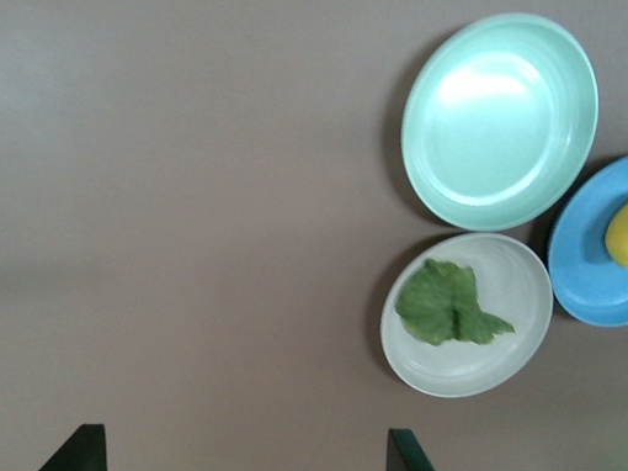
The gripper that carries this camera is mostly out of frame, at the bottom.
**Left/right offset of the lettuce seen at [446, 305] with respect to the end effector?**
Roughly 19.3 cm right.

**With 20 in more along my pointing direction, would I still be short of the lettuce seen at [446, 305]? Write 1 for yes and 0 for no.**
0

